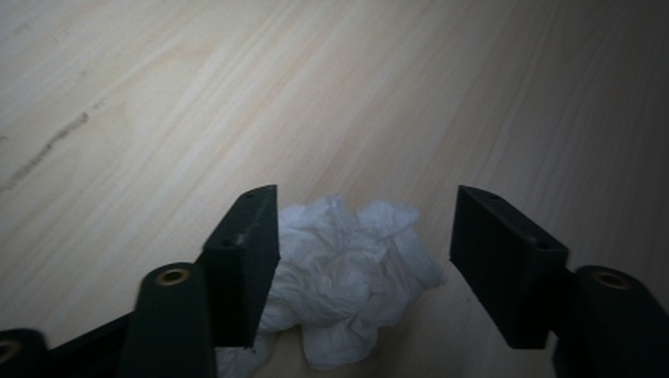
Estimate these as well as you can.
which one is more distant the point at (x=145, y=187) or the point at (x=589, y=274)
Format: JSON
{"estimate": "point at (x=145, y=187)"}
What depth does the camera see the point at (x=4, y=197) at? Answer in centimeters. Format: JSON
{"estimate_cm": 15.5}
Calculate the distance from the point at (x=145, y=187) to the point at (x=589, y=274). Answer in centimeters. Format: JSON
{"estimate_cm": 16.1}
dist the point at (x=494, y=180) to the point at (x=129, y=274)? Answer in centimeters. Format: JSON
{"estimate_cm": 15.9}
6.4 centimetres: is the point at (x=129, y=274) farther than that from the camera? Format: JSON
{"estimate": true}
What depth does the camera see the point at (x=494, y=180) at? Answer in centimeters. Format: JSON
{"estimate_cm": 15.5}
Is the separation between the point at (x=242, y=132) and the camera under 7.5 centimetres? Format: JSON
{"estimate": false}
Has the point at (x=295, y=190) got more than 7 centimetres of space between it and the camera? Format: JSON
{"estimate": true}
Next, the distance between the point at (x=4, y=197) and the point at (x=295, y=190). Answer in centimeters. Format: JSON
{"estimate_cm": 12.9}
